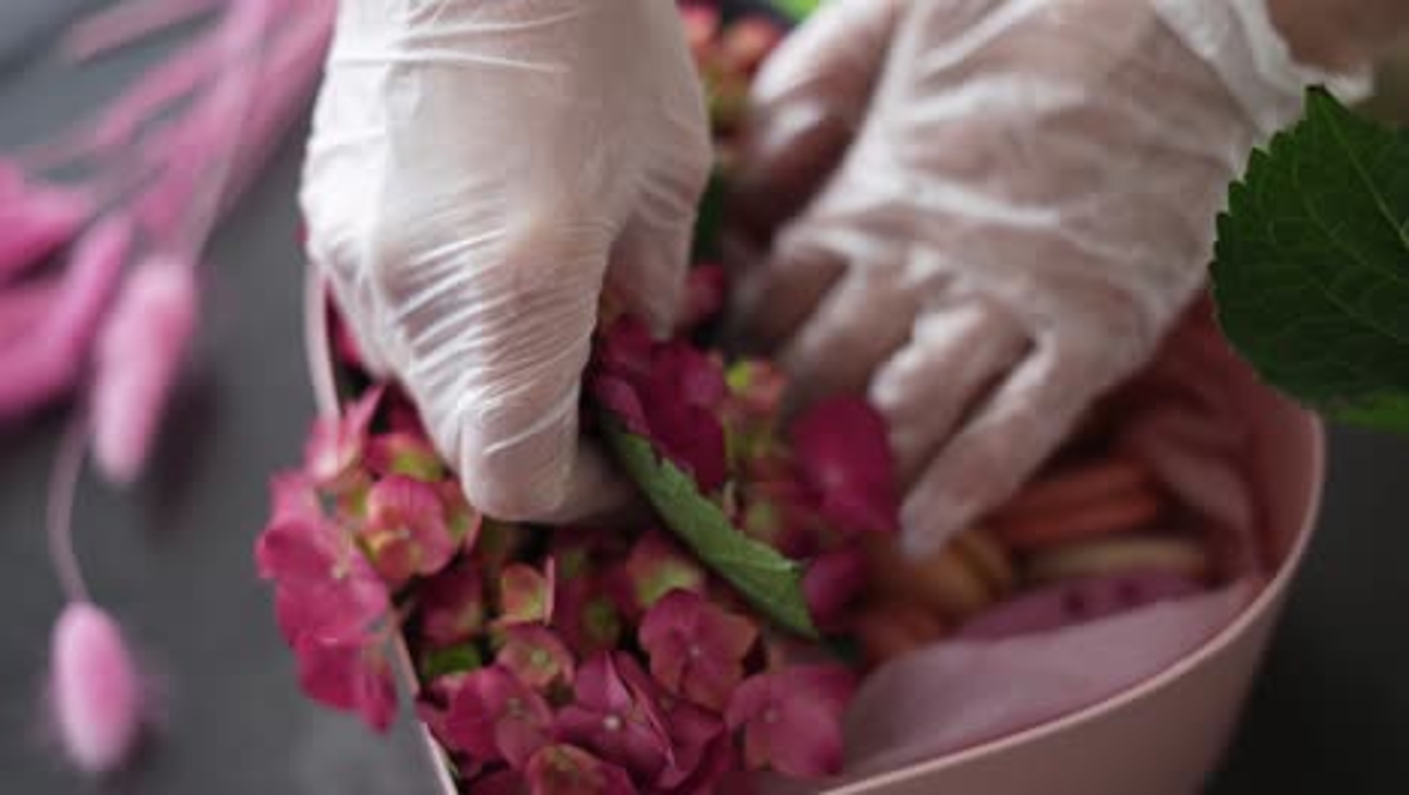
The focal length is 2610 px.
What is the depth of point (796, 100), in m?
0.586
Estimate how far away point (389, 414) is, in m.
0.557
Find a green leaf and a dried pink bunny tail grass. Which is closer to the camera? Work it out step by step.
Green leaf: at (715, 534), depth ~ 51.0 cm
Dried pink bunny tail grass: at (85, 642), depth ~ 62.1 cm
Depths: 51.0 < 62.1
Closer to the camera: green leaf
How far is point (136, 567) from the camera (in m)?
0.644
